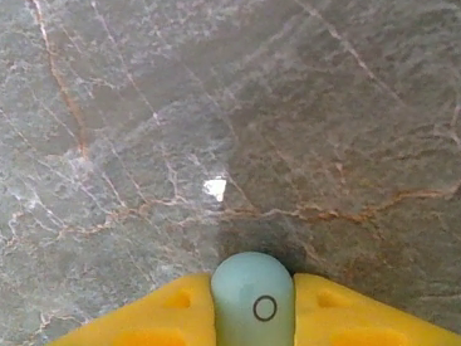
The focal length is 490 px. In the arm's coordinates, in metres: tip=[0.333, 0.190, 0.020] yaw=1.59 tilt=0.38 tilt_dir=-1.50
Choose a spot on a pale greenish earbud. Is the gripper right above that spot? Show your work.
Pale greenish earbud: pixel (251, 286)
Going straight down, the gripper lands at: (260, 300)
Offset right in the picture: about 0.001 m
Offset up in the picture: about 0.011 m
Picture right, in the arm's axes = (cos(yaw), sin(yaw)) = (cos(1.59), sin(1.59)) = (-0.019, 1.000)
Picture up, in the arm's axes = (-sin(yaw), cos(yaw)) = (-1.000, -0.019)
Move = offset right * picture right + offset up * picture up = 0.001 * (-0.019, 1.000) + 0.011 * (-1.000, -0.019) = (-0.011, 0.001) m
Target = tip + move = (0.333, 0.190) + (-0.011, 0.001) = (0.322, 0.191) m
Length of the move = sqrt((-0.011)^2 + 0.001^2) = 0.011 m
Lined up (within 0.02 m)? 0.011 < 0.02, so yes
